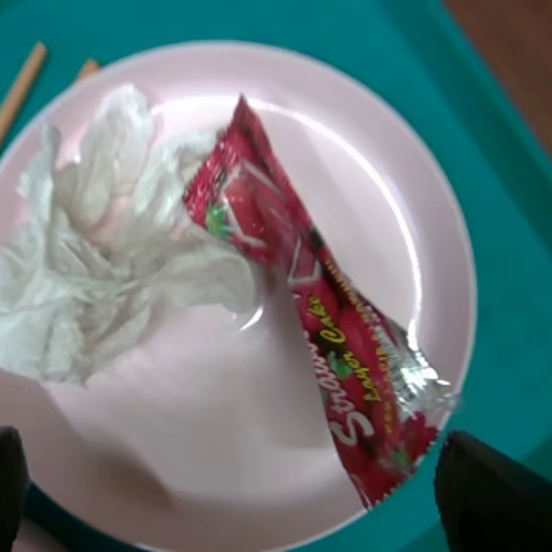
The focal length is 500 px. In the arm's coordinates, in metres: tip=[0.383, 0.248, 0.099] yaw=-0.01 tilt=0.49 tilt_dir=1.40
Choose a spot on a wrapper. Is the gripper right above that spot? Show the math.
Wrapper: at (388, 400)
Where the gripper would land: (208, 376)
Gap right in the picture ~ 0.050 m
Gap up in the picture ~ 0.001 m
Picture right, in the arm's axes = (cos(yaw), sin(yaw)) = (cos(-0.01), sin(-0.01)) = (1.000, -0.010)
Picture up, in the arm's axes = (-sin(yaw), cos(yaw)) = (0.010, 1.000)
Move = gap right * picture right + gap up * picture up = 0.050 * (1.000, -0.010) + 0.001 * (0.010, 1.000) = (0.050, 0.001) m
Target = tip + move = (0.383, 0.248) + (0.050, 0.001) = (0.433, 0.249) m
Length of the move = sqrt(0.050**2 + 0.001**2) = 0.050 m
Lined up (within 0.02 m)? 0.050 >= 0.02, so no
